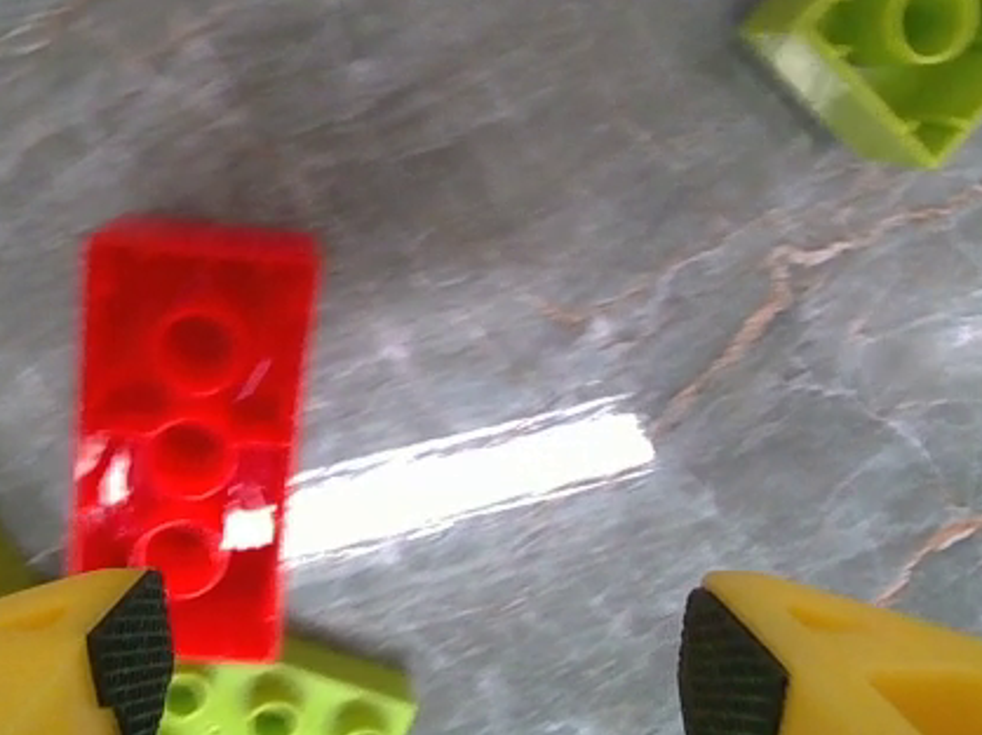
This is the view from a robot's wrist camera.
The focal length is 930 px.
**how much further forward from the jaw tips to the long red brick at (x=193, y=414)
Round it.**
4 cm along the approach axis.

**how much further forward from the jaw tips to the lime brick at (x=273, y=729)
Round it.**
4 cm along the approach axis.

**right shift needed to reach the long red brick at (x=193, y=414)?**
No.

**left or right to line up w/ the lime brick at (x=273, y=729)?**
Left, as far as I can tell.

